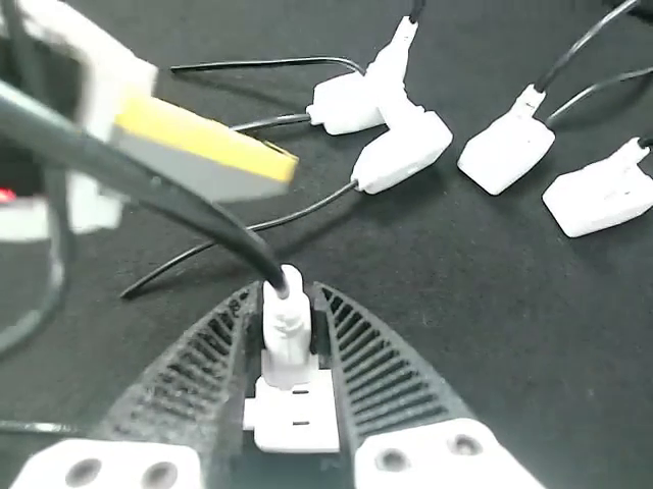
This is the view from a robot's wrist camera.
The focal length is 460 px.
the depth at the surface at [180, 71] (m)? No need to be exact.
Roughly 0.29m

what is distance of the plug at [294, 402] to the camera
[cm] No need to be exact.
Roughly 18cm

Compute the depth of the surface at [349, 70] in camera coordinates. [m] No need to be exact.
Roughly 0.30m

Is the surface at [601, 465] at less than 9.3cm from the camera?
No

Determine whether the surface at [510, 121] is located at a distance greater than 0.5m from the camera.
No

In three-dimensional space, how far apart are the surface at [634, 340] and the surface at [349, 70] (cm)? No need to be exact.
Roughly 22cm

